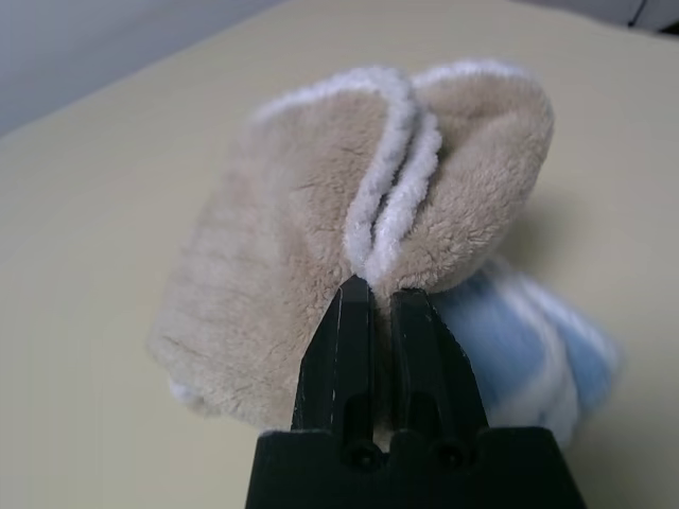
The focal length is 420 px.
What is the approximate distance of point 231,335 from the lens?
0.485ft

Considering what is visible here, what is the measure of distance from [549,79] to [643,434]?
312mm

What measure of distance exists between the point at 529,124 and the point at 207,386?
0.14 meters

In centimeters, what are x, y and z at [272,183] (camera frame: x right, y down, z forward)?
(-2.3, -3.0, 16.4)

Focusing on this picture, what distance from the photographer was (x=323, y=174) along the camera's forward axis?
5.79 inches

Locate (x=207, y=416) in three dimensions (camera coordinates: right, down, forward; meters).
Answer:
(-0.065, 0.082, 0.217)

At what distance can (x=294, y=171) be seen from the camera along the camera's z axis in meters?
0.16

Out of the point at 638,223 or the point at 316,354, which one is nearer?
the point at 316,354

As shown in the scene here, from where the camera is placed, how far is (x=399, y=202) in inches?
5.03

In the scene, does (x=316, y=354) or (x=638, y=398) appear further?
(x=638, y=398)

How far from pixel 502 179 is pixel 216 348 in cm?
11.0

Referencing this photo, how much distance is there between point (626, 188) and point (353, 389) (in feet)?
0.80

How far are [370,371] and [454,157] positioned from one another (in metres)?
0.08

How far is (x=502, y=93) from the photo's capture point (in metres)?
0.14

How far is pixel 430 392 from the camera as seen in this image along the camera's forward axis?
0.08 m

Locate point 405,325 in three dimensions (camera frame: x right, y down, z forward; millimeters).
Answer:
(18, 16, 99)

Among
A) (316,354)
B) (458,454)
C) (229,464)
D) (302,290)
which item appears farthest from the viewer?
(229,464)

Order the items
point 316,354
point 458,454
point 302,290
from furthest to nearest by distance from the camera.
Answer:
point 302,290
point 316,354
point 458,454

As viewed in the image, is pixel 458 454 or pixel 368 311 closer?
pixel 458 454

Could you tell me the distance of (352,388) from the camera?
8.1 cm

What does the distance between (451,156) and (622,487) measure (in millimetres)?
128

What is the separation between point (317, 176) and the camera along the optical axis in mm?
148

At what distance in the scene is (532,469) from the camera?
0.199 feet
